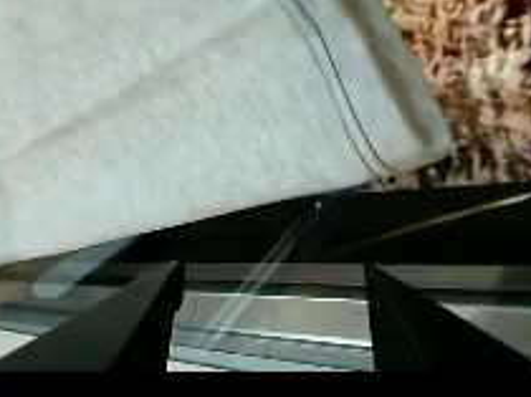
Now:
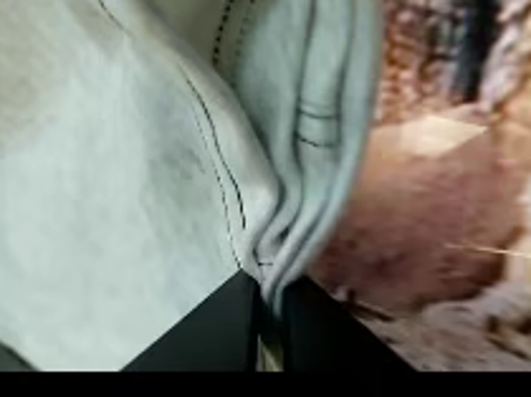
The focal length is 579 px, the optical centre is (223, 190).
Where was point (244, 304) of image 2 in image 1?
on the gripper
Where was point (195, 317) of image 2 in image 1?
on the gripper
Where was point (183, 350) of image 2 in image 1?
on the gripper
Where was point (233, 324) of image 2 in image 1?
on the gripper
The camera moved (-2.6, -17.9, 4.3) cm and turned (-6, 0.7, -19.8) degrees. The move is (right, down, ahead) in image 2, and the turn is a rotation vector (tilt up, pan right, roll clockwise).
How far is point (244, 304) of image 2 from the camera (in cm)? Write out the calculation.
In image 1: it moves with the camera, so can't triangulate
Depth ≈ 13.3 cm
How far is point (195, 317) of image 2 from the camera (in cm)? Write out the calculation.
In image 1: it moves with the camera, so can't triangulate
Depth ≈ 12.5 cm
